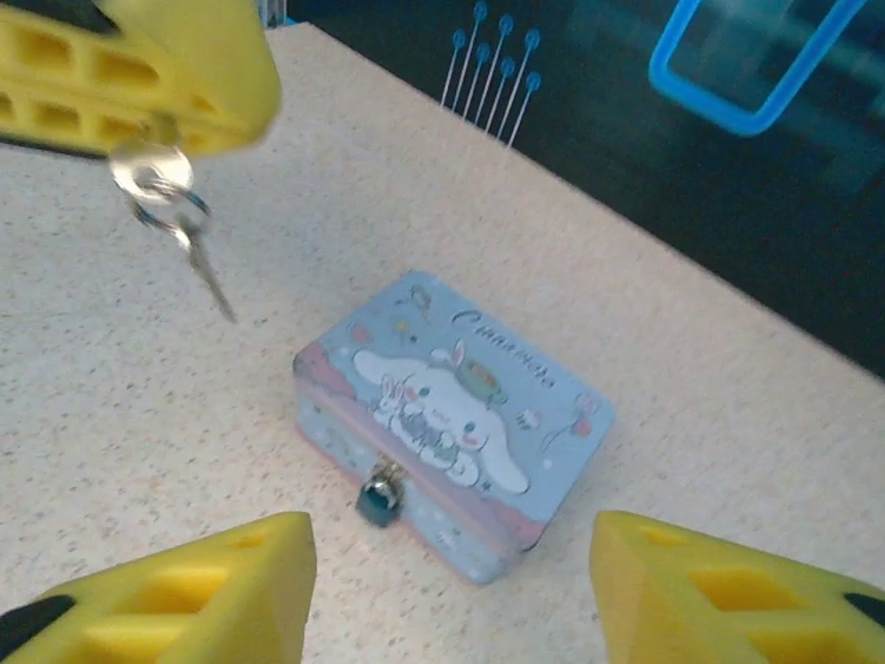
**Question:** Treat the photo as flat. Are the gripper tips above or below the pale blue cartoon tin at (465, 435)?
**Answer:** below

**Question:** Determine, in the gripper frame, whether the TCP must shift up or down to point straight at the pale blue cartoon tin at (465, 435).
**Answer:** down

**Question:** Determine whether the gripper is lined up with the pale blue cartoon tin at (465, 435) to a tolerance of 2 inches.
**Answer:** no

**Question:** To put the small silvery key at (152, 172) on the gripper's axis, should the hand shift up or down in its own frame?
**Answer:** up

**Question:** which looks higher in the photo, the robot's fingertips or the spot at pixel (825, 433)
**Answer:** the spot at pixel (825, 433)

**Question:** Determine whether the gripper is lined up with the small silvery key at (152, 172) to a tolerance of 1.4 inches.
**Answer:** no

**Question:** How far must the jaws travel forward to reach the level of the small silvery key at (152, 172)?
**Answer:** 4.2 centimeters

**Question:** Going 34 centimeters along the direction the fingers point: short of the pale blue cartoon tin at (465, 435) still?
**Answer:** no

